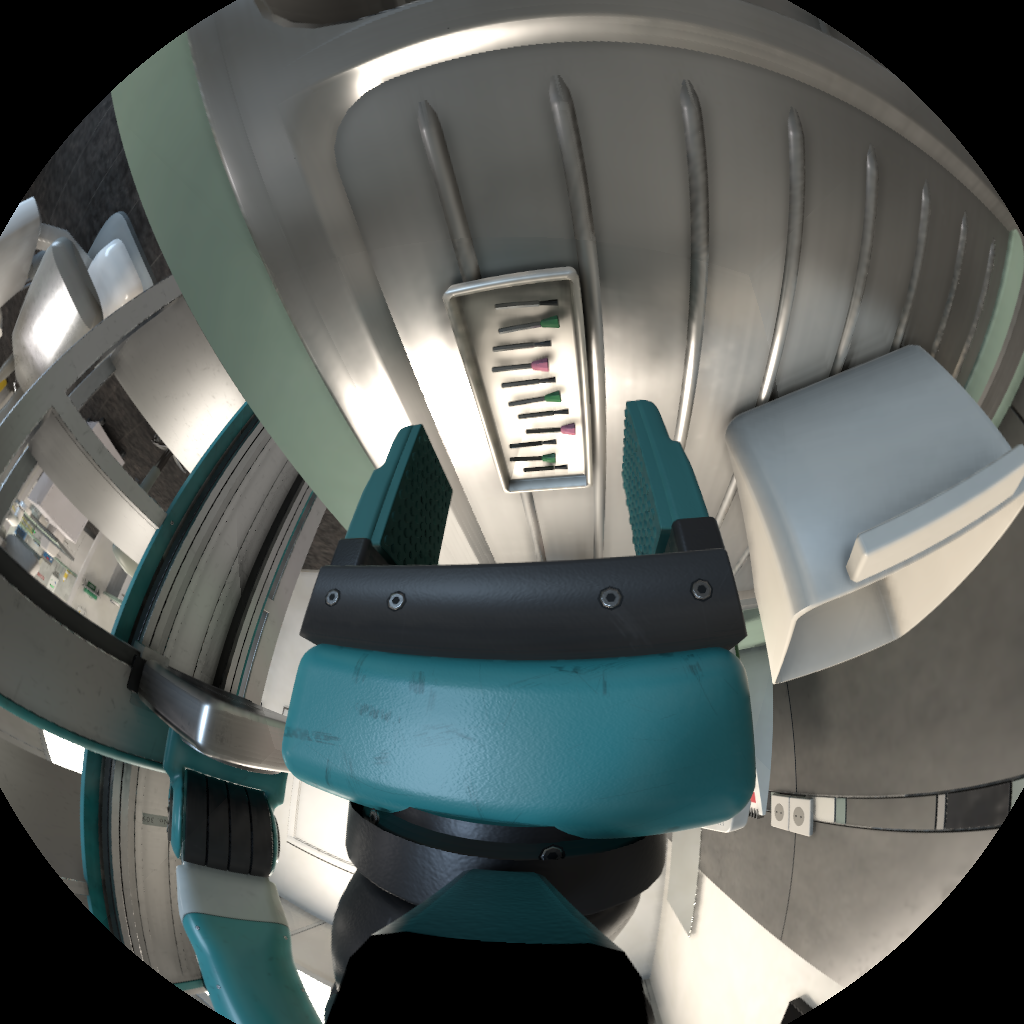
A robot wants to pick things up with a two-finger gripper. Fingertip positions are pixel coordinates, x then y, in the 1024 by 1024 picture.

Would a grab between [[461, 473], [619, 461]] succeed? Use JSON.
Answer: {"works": false, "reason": "off_balance"}

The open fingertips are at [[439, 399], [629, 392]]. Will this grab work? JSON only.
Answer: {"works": true}

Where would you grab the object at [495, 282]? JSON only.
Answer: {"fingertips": [[457, 402], [611, 385]]}

